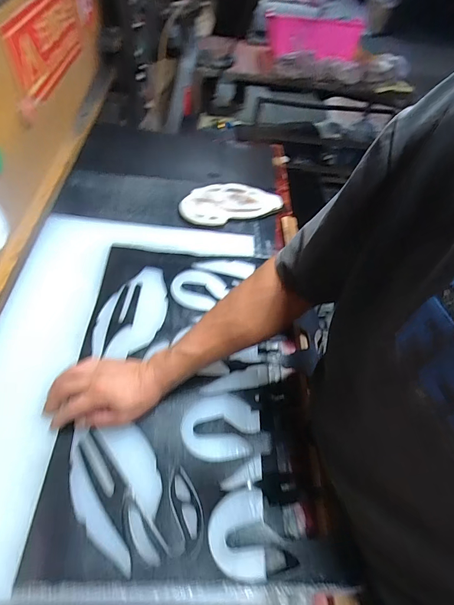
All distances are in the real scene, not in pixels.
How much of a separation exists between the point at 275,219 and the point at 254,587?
69.0 cm

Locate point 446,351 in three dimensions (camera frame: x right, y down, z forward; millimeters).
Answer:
(146, 33, 226)

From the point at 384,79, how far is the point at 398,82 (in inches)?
3.96

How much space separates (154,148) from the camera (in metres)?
0.963

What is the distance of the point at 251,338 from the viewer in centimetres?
45.3

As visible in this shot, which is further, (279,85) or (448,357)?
(279,85)

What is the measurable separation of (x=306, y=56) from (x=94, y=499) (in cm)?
221.0

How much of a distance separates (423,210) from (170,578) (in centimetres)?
45.5

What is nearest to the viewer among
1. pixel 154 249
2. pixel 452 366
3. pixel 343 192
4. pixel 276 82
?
pixel 452 366

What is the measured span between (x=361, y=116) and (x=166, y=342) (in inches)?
97.74

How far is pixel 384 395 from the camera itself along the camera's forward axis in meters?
0.281

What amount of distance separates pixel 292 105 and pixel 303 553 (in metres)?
2.042

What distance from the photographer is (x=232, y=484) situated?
450mm

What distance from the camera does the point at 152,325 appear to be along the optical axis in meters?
0.592

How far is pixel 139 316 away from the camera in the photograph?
60.2 cm

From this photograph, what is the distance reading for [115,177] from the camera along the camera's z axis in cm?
83.5

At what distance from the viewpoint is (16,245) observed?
1.898ft

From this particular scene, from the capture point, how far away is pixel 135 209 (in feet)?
2.585

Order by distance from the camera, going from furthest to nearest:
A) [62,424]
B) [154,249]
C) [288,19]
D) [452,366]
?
[288,19] > [154,249] > [62,424] > [452,366]

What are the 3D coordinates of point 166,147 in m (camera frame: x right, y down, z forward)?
(-0.174, -0.443, 0.977)

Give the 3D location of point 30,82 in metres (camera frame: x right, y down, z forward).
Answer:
(-0.353, -0.396, 0.616)

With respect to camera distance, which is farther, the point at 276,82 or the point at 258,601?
the point at 276,82

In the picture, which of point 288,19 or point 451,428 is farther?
point 288,19
